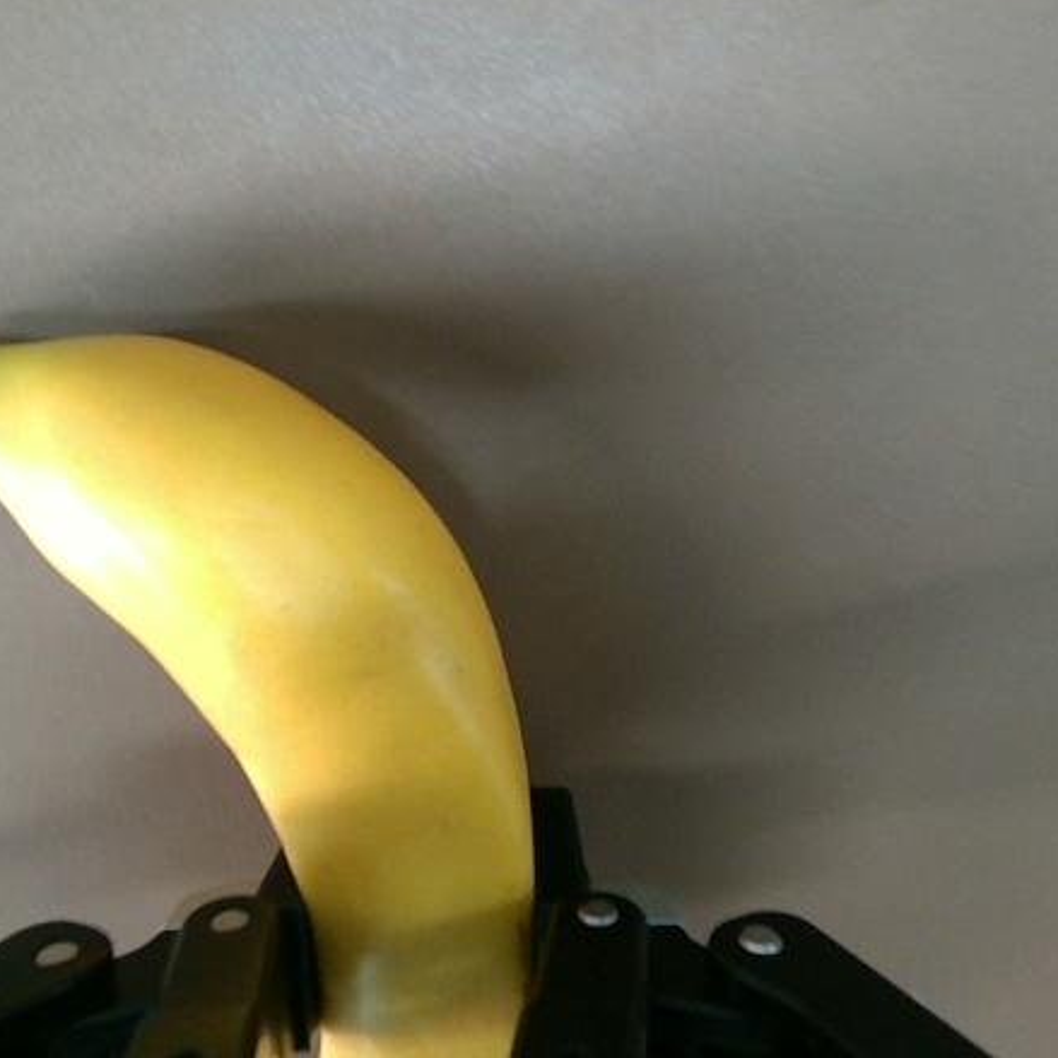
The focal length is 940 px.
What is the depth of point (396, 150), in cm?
12.7
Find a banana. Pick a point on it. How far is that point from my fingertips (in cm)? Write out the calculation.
Where the fingertips would meet: pixel (440, 843), depth ≈ 16.4 cm
Banana: pixel (206, 502), depth ≈ 10.7 cm
Ahead = object depth - fingertip depth = 10.7 - 16.4 = -5.7 cm
Right of the fingertips ≈ -2.3 cm
Down from the fingertips ≈ -6.1 cm
Distance = sqrt(ahead^2 + right^2 + down^2) = sqrt((-5.7)^2 + (-2.3)^2 + (-6.1)^2) = 8.7 cm
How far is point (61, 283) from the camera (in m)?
0.132
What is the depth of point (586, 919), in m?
0.116
